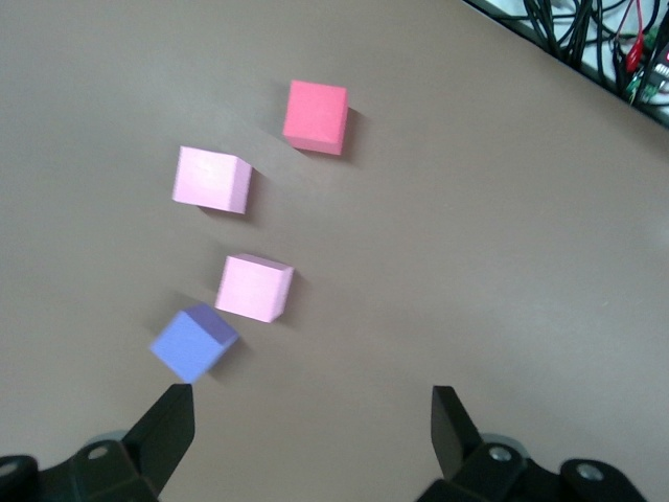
Input: How far away from the viewer does the point at column 241, row 453 sit? A rough figure will do.
Output: about 516mm
Input: What distance separates the point at column 475, row 382 from the camera? A rough figure will do.
Output: about 490mm
Input: Depth of the point at column 260, row 278 from the viewer? A rough figure will do.
Output: about 441mm
